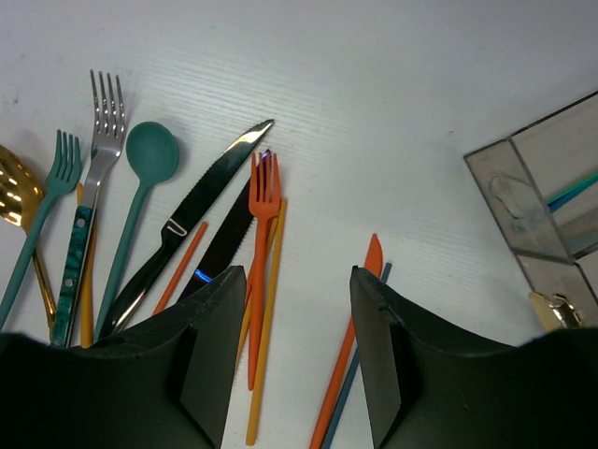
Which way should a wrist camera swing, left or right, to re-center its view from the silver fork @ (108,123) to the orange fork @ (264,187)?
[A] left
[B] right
[B]
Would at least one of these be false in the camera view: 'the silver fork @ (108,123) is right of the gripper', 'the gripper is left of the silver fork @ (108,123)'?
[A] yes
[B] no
[A]
